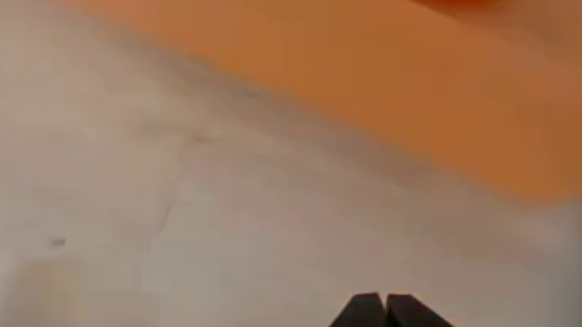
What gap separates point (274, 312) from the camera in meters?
0.153

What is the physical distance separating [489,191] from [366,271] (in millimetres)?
49

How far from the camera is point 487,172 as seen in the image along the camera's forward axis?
16.4 centimetres

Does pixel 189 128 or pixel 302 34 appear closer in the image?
pixel 302 34

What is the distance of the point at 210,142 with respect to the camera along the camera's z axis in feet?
0.557

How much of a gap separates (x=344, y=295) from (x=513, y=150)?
6.2 cm

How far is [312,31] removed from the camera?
0.135 m

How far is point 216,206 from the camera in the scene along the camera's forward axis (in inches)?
6.41

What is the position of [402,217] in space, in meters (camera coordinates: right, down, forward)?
(0.034, 0.017, 0.167)

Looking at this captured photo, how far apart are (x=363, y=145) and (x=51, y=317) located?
102 mm

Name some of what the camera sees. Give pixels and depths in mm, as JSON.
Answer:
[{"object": "orange tray", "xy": [462, 97], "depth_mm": 134}]

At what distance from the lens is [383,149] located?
17.4cm

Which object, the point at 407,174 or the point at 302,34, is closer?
the point at 302,34

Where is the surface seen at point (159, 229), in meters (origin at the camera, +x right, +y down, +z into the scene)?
(-0.037, 0.019, 0.159)

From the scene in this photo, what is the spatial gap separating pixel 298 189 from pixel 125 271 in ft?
0.180

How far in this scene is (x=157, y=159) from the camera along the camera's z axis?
166 millimetres

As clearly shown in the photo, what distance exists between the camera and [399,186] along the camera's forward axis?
170mm
